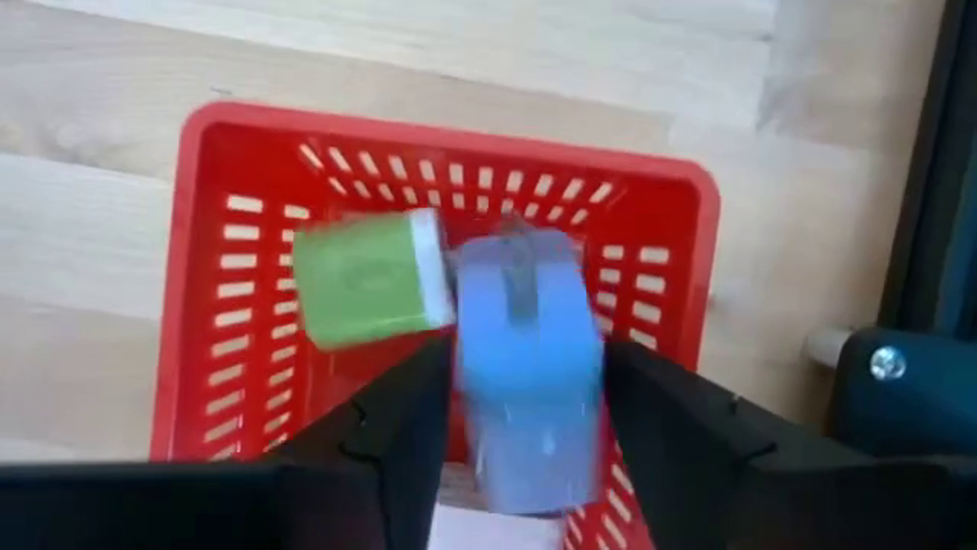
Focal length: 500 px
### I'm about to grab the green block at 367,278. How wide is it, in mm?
37 mm

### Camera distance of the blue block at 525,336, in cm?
10.3 cm

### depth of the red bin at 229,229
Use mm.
115 mm

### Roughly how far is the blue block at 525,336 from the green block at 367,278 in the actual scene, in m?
0.044 m

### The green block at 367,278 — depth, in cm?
12.3 cm

